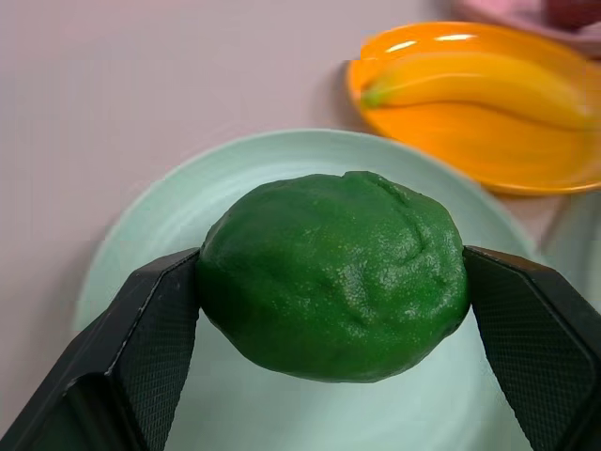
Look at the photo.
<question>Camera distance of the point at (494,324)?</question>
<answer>about 85 mm</answer>
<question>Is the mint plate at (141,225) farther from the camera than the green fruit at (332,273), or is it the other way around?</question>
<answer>the mint plate</answer>
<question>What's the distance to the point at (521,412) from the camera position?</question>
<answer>about 74 mm</answer>
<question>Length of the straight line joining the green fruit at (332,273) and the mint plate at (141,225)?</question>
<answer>about 128 mm</answer>
